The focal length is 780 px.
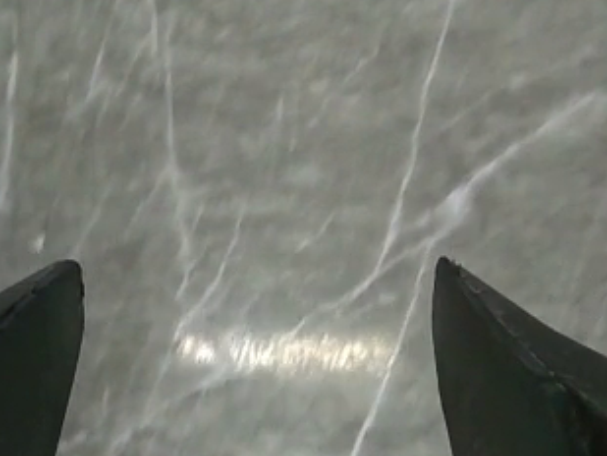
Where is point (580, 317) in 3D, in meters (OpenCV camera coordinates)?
(0.119, 0.038, 0.339)

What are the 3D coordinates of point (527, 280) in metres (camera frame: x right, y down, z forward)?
(0.100, 0.023, 0.349)

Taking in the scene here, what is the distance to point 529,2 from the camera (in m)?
0.379

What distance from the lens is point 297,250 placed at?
386mm

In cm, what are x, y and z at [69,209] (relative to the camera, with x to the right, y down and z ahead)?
(-13.2, -1.1, 43.3)

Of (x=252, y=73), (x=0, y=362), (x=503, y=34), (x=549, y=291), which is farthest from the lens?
(x=252, y=73)

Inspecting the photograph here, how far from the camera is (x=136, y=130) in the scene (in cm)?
43.2

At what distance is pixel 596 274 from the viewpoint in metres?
0.341

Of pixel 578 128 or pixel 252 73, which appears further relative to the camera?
pixel 252 73

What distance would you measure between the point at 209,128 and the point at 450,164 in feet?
0.433

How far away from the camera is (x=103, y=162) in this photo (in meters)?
0.434

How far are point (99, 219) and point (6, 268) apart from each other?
0.063 metres

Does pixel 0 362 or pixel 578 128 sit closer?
pixel 0 362

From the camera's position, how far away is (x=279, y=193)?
39.6 cm

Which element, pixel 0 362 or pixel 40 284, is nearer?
pixel 0 362

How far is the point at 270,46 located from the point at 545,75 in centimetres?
14.5

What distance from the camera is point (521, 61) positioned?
0.373 metres

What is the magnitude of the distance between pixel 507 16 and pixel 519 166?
78mm

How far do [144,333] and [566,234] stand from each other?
0.698 feet

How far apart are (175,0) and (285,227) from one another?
157mm

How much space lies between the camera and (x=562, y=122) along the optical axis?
14.19 inches

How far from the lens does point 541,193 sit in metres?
0.356

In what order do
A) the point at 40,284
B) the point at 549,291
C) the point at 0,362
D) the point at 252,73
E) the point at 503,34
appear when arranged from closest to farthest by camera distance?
the point at 0,362, the point at 40,284, the point at 549,291, the point at 503,34, the point at 252,73
